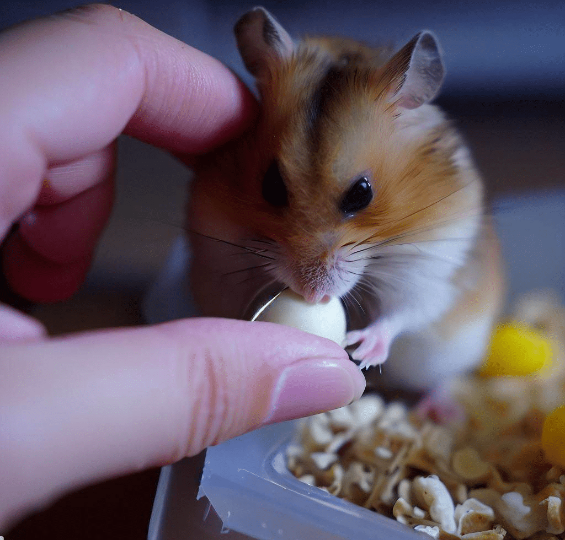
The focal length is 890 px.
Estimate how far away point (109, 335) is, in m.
0.10
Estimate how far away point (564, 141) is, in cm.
22.0
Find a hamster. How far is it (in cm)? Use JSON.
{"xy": [351, 202], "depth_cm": 13.0}
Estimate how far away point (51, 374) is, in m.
0.10
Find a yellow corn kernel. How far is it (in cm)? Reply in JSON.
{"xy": [516, 351], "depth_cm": 17.6}
